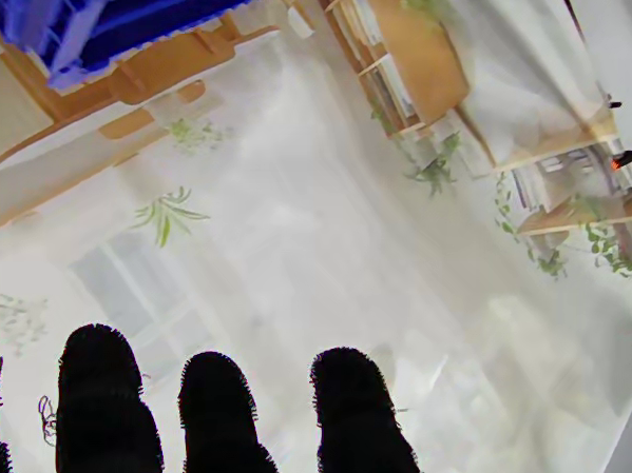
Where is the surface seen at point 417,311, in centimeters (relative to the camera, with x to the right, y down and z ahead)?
(13.2, 9.9, 79.6)

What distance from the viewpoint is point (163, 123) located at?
641mm

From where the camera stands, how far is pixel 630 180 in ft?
4.570

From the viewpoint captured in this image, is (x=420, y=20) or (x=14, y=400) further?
(x=420, y=20)

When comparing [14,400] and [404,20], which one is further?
[404,20]

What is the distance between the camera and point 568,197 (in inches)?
48.09

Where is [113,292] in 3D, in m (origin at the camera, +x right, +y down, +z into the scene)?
(-0.201, 0.055, 0.556)

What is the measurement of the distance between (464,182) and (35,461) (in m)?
0.790

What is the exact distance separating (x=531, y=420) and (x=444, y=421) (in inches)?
8.37

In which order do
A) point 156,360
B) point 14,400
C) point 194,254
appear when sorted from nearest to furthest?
1. point 14,400
2. point 156,360
3. point 194,254

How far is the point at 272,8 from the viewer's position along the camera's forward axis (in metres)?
0.792

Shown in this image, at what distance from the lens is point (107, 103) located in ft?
2.031

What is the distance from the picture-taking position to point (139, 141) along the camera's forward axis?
621 millimetres

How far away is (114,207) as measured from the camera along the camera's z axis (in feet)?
1.906

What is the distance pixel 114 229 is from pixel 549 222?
881 millimetres

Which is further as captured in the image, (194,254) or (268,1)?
(268,1)

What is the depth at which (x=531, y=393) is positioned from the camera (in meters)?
0.929

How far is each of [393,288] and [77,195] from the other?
0.417m

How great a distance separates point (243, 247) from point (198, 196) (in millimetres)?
76

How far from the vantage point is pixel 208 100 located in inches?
26.85

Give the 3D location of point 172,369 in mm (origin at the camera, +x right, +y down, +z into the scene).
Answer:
(-144, 131, 567)

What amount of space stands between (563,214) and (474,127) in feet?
0.936

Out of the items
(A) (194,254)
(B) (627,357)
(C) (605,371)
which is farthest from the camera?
(B) (627,357)
